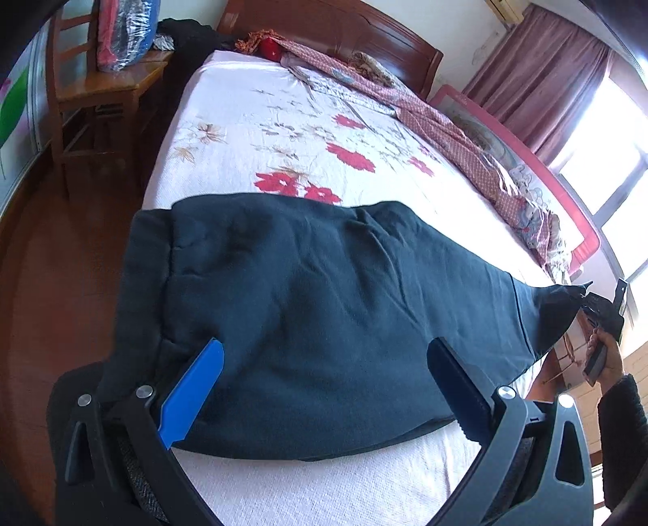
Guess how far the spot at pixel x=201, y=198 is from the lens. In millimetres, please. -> Roughly 160 mm
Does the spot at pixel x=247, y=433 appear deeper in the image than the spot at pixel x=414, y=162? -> No
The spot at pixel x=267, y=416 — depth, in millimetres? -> Roughly 105 mm
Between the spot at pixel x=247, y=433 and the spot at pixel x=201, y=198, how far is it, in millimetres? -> Roughly 154 mm
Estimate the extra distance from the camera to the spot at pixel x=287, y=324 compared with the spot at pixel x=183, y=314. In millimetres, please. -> Roughly 39 mm
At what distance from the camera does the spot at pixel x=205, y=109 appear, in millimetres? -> Roughly 324 mm
